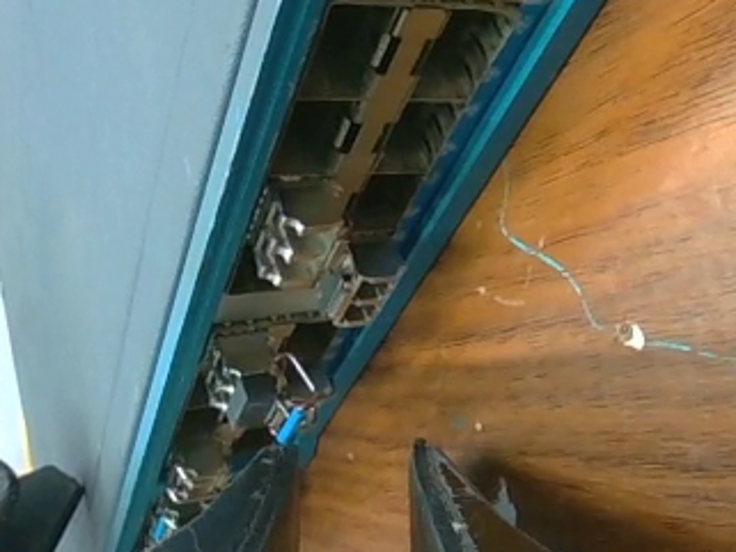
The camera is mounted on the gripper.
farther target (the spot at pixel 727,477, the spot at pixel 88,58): The spot at pixel 88,58.
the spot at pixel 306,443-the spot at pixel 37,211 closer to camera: The spot at pixel 306,443.
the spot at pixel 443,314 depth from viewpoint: 15 cm.
